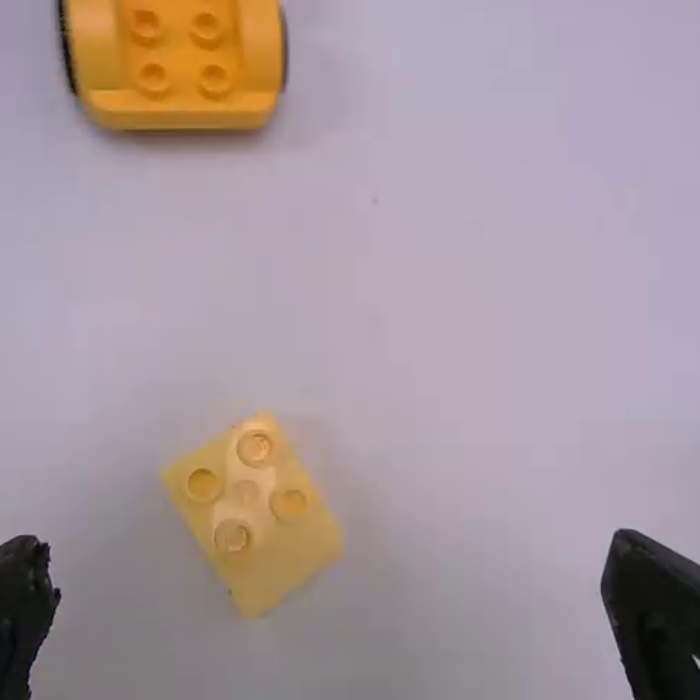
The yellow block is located 5.1 centimeters from the end effector's fingertips.
